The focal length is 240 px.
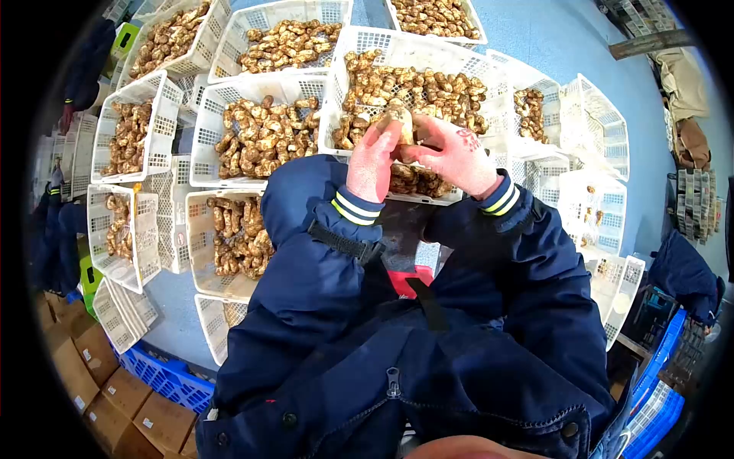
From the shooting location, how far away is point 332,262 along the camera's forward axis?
27.0cm

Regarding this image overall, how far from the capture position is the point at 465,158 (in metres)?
0.275

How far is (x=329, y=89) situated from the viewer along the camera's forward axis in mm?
457

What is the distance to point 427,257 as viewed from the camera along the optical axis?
87.0 cm

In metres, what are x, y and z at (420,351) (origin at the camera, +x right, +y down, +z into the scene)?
(0.035, 0.120, 0.207)

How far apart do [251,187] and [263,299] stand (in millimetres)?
481

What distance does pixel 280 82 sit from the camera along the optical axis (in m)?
0.565

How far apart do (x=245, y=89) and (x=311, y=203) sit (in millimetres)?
602

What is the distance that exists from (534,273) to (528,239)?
0.176 feet

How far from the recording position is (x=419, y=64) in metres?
0.555

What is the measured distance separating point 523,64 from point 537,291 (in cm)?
89.7

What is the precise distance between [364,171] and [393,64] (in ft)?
1.578

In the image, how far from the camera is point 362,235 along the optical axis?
0.973 ft

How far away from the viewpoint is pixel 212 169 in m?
0.670

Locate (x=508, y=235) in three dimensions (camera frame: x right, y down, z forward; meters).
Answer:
(0.171, 0.008, 0.293)

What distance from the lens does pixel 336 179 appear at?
0.355m

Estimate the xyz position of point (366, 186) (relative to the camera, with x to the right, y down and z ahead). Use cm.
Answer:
(-2.3, -5.3, 29.1)

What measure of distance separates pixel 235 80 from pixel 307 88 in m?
0.257
